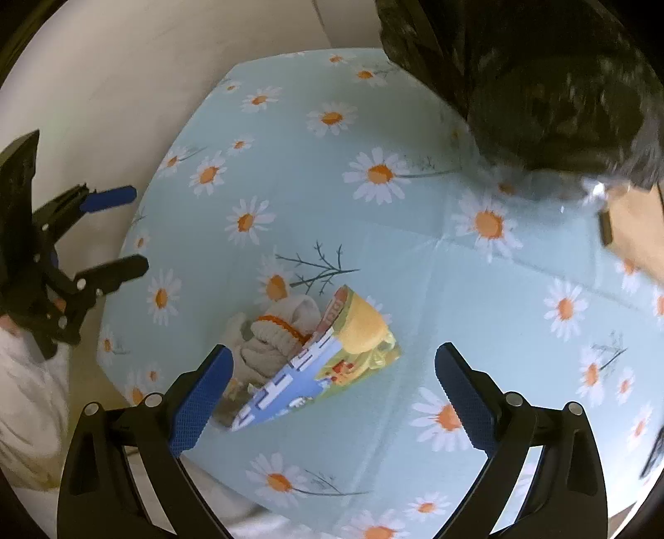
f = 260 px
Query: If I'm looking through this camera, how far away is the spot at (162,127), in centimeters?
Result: 31.0 cm
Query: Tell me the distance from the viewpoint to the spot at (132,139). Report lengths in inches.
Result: 10.5 in
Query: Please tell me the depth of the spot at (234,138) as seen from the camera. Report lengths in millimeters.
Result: 275 mm
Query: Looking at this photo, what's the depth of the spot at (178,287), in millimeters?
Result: 239 mm
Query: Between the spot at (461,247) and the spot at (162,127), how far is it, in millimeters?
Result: 472 mm
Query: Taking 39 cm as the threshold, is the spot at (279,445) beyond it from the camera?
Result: nope
